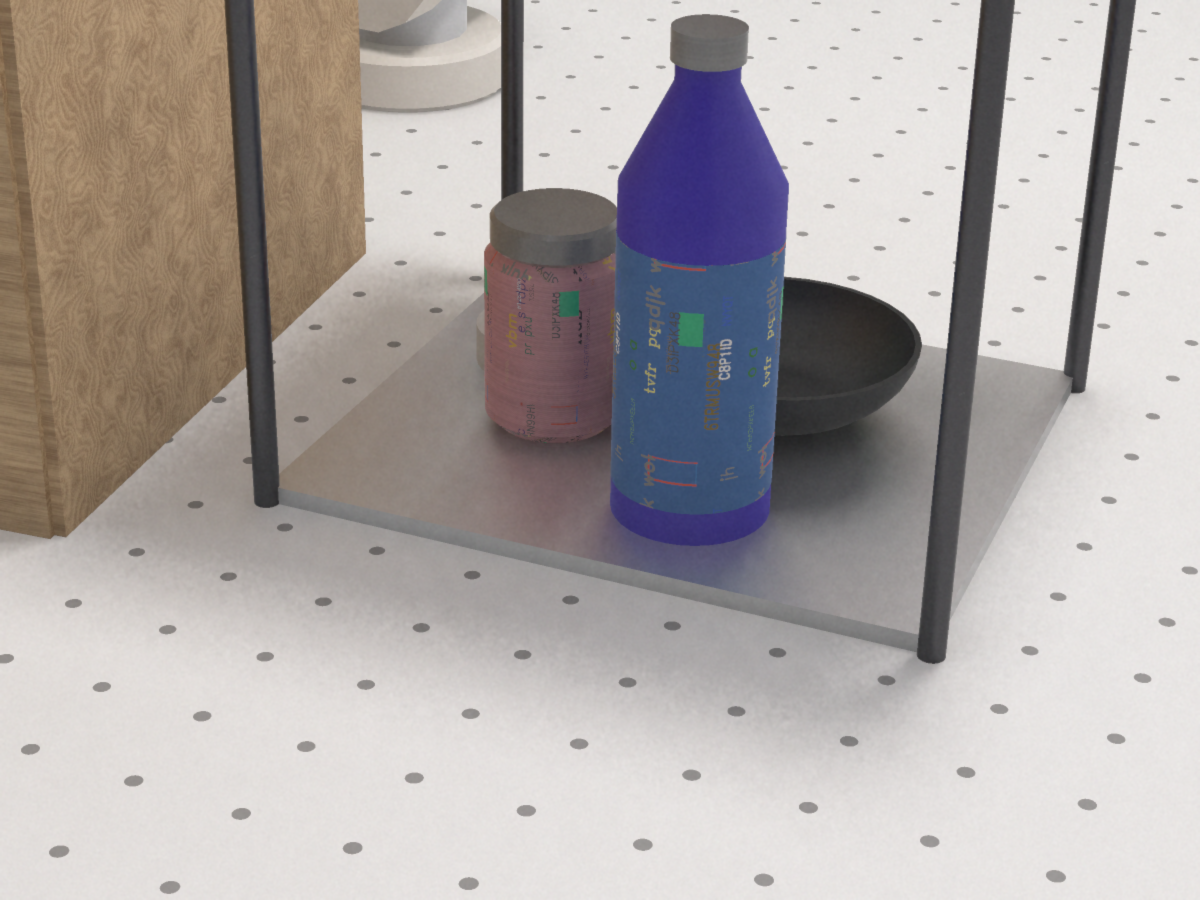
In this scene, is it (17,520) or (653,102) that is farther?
(653,102)

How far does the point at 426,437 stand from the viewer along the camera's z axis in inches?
40.98

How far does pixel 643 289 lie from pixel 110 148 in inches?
9.05

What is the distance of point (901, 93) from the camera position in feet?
4.858

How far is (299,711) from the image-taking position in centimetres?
86.5

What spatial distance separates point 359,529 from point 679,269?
7.34 inches

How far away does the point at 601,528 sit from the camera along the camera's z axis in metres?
0.972

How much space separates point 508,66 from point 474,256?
0.414 ft

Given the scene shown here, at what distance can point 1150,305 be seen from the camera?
1.201 m

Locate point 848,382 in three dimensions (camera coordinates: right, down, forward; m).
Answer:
(0.116, -0.031, 1.085)

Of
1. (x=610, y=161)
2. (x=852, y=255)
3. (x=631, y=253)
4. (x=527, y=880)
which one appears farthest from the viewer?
(x=610, y=161)

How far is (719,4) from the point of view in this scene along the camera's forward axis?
1.638 meters

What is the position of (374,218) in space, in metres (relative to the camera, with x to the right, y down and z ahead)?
(-0.124, -0.128, 1.284)

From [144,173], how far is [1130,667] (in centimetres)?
45.5

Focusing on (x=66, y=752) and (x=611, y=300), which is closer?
(x=66, y=752)

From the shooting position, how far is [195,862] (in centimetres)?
78.6

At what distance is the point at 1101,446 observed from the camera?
1062mm
